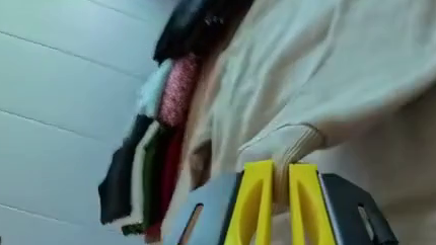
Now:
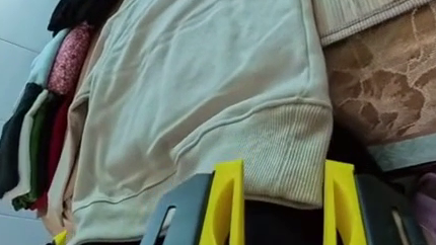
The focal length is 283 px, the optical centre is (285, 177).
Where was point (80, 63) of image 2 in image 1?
[189, 95]
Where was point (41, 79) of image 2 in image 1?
[151, 111]
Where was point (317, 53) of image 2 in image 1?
out of view
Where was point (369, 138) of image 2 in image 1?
out of view
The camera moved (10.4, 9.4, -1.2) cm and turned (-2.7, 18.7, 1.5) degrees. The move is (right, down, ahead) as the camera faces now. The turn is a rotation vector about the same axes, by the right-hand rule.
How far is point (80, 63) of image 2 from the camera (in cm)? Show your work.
In image 1: (189, 95)
Lens distortion: too large to triangulate
Estimated depth ≈ 100.8 cm
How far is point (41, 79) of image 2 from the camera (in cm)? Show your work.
In image 1: (151, 111)
Lens distortion: too large to triangulate
Estimated depth ≈ 90.6 cm
